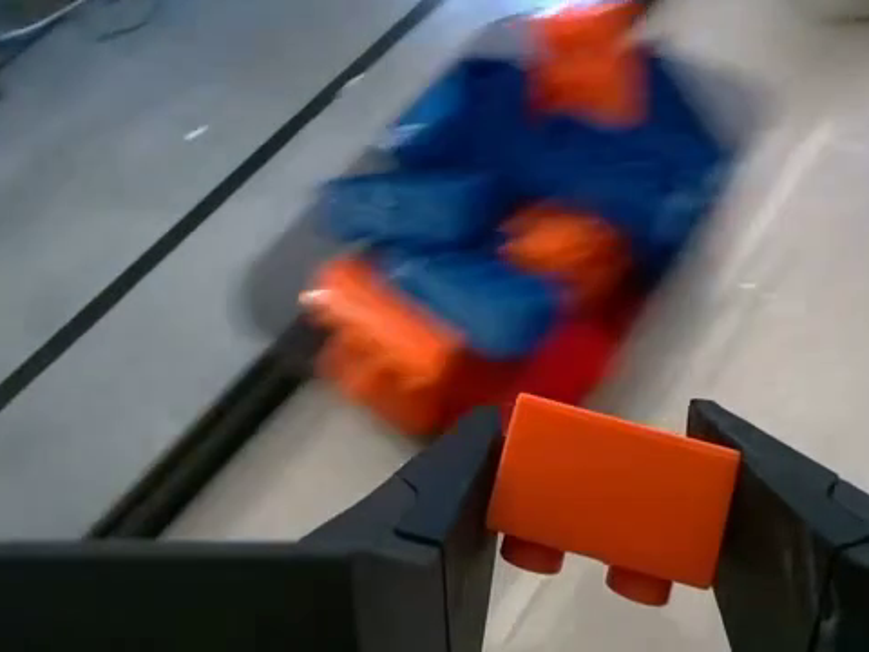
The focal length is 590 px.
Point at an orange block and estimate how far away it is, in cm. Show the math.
Position in the image: (612, 489)
Edges: (495, 475), (724, 535)
Apparent span = √((724 - 495)² + (535 - 475)²) = 237 px
Actual span ≈ 3.2 cm
Depth = focal length · actual span / apparent span = 590 · 3.2 / 237 = 8.0 cm
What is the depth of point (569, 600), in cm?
23.0
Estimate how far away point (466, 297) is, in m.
0.20
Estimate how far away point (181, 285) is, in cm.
135.8
